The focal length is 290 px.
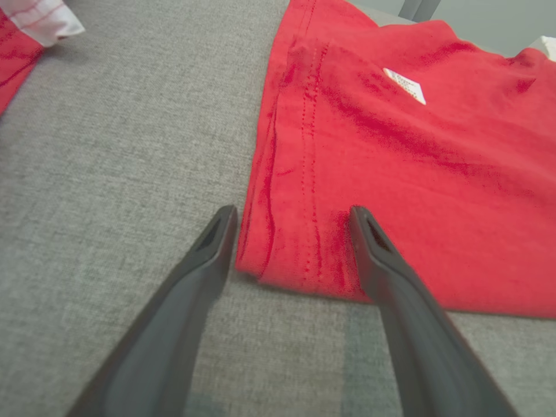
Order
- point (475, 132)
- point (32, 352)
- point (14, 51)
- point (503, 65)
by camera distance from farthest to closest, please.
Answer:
point (503, 65) → point (475, 132) → point (14, 51) → point (32, 352)

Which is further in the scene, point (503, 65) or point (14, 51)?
point (503, 65)

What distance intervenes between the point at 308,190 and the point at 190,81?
8.1cm

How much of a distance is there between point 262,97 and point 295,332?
0.11 m

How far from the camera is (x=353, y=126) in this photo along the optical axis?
130mm

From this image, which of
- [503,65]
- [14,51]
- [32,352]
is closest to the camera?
[32,352]

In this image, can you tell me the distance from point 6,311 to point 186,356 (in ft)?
0.18

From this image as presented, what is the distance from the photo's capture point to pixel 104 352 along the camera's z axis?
7.6 centimetres

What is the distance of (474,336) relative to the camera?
96 millimetres

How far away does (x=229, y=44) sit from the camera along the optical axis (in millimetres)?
159

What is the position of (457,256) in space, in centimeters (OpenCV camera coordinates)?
(7.0, 1.9, 10.7)

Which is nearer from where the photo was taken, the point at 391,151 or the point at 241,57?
the point at 391,151

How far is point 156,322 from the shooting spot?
2.52 inches

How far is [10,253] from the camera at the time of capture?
83 mm

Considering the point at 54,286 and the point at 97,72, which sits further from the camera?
the point at 97,72

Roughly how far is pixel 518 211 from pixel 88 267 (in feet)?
0.57

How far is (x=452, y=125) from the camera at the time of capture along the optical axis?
0.469 feet

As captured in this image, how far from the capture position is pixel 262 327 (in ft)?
0.28

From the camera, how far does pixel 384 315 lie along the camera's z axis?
7.8 centimetres

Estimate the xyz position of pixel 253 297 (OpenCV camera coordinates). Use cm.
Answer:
(-0.8, 2.8, 9.0)

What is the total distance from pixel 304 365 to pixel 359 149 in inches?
3.50

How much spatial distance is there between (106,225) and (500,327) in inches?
5.64

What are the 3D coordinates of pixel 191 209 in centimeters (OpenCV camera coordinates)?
(-3.0, 0.0, 10.0)
